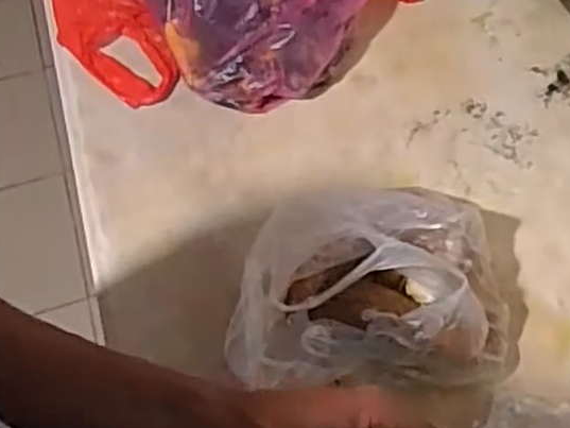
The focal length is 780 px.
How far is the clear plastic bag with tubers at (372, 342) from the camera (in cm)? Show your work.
Endpoints: (223, 346), (516, 346)
Physical size ≈ 26.5 cm
Size in pixels = 516 − 223 = 293 px
Depth = focal length × physical size / size in pixels = 780 × 26.5 / 293 = 70.5 cm
